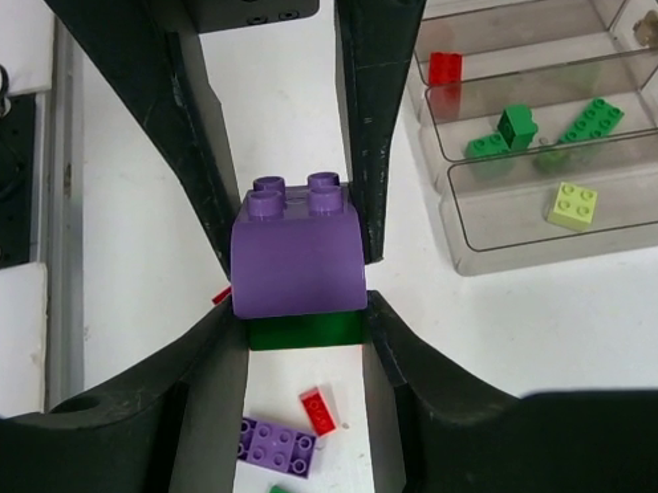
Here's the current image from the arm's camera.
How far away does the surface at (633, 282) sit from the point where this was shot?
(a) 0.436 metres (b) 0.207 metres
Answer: a
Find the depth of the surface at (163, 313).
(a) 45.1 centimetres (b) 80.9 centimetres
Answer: a
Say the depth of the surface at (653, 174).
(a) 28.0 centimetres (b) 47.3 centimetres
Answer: b
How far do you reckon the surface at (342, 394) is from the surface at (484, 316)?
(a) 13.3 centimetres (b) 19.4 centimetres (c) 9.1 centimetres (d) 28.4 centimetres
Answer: a
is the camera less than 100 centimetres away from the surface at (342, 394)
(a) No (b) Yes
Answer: b
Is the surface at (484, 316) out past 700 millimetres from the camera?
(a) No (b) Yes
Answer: a
